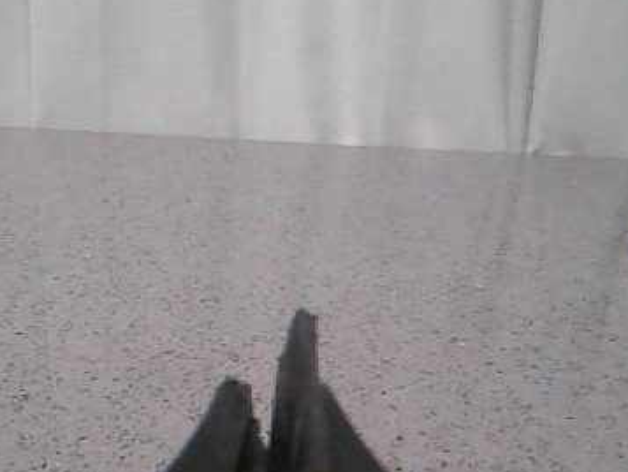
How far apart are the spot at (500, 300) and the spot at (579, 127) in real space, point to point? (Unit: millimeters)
387 mm
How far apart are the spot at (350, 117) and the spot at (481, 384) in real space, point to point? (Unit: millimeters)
447 mm
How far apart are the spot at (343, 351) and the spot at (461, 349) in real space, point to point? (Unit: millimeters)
54 mm
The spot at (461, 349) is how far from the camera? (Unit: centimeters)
38.9 cm
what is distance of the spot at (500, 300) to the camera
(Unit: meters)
0.445 m
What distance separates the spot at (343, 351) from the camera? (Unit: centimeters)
37.9 cm
